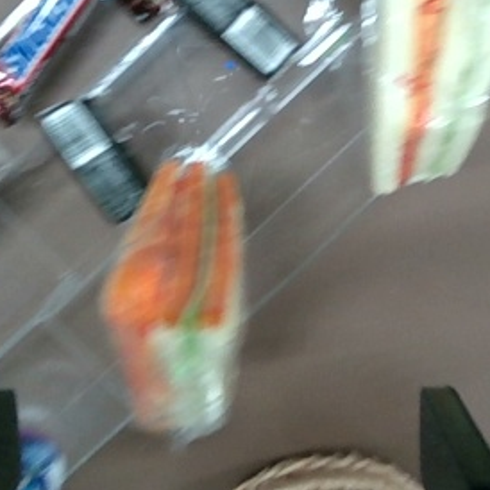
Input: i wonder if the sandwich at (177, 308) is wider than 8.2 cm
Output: No
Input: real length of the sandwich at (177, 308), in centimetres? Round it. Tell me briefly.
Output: Somewhere around 14 cm.
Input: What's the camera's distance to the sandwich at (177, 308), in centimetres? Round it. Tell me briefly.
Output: It's 28 cm away.
